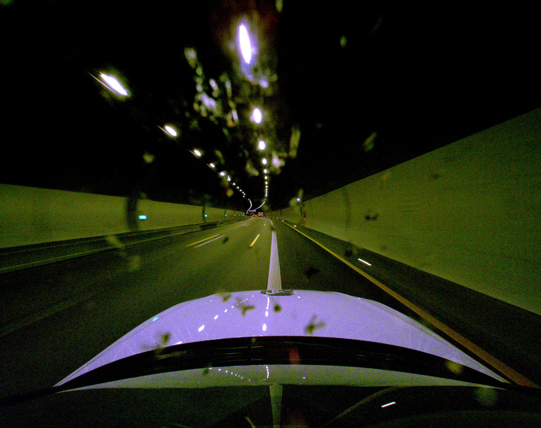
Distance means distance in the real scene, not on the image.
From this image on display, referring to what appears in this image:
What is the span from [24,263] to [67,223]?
861 centimetres

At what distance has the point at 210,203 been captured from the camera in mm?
40402

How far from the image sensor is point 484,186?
3886 mm

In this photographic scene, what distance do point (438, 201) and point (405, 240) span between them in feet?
5.34

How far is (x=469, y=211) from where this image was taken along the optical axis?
4244mm

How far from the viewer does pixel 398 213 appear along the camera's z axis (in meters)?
6.63

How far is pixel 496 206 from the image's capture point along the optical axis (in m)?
3.72

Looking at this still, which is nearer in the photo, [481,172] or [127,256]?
[481,172]

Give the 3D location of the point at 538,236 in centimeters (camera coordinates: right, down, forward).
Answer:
(407, 36, 311)

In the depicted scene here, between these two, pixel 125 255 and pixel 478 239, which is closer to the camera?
pixel 478 239

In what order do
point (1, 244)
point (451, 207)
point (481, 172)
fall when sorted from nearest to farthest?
point (481, 172) → point (451, 207) → point (1, 244)

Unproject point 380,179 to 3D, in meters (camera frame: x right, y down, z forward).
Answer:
(3.88, -1.19, 7.41)

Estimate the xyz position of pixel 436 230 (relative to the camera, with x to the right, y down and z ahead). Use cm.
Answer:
(406, 43, 507)

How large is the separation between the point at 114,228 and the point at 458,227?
66.8 ft

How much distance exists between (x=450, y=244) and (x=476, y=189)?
1.32 metres

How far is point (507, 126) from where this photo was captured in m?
3.31

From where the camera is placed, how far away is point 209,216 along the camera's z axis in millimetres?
41799

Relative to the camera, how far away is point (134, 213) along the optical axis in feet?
60.9

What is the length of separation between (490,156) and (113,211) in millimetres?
20923

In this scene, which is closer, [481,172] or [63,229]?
[481,172]

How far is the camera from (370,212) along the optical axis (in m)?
8.64

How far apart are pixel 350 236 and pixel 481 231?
21.5 ft

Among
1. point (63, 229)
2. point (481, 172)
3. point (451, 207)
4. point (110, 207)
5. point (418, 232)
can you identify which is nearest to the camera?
point (481, 172)
